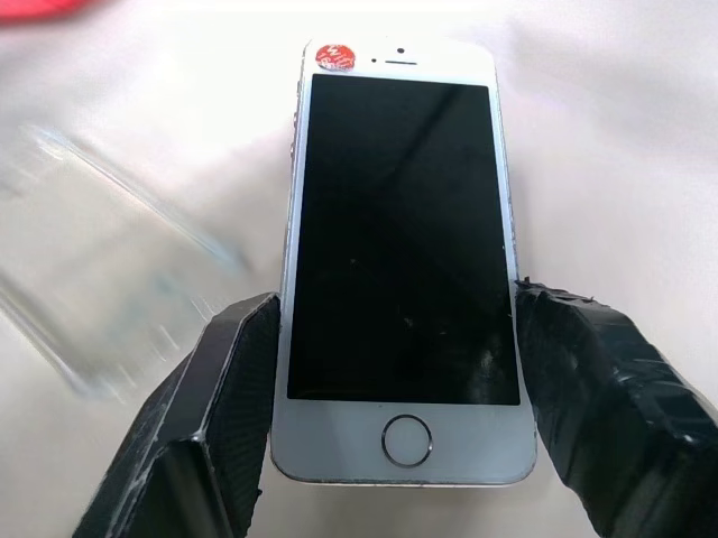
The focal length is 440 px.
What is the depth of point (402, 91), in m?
0.125
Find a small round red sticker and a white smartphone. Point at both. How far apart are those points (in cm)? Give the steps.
Small round red sticker: at (332, 56), depth ≈ 12.9 cm
White smartphone: at (402, 391), depth ≈ 9.3 cm
Gap across the image ≈ 9.0 cm
Depth gap = 12.9 - 9.3 = 3.6 cm
Total distance = sqrt(gap across the image^2 + depth gap^2) = sqrt(9.0^2 + 3.6^2) = 9.7 cm
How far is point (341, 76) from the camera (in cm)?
12.6
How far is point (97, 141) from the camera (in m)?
0.192
